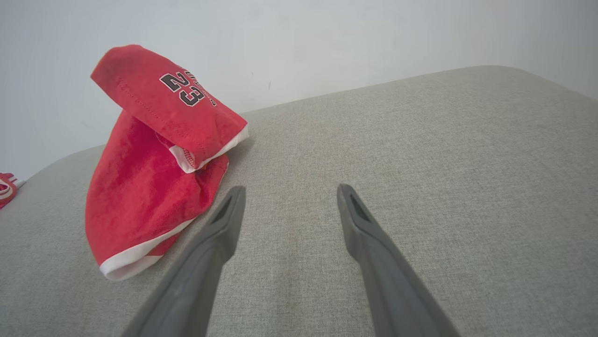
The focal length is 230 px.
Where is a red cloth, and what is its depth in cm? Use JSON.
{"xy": [175, 131], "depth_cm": 20.8}
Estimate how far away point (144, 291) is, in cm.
18.7
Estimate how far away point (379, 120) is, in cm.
29.3
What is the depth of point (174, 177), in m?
0.217
